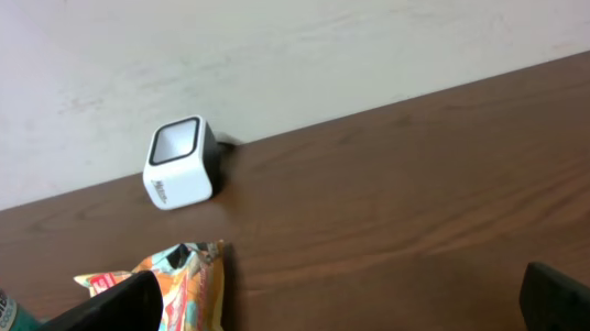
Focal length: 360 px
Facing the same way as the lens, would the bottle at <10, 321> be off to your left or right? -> Left.
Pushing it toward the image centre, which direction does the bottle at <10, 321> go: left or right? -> Right.
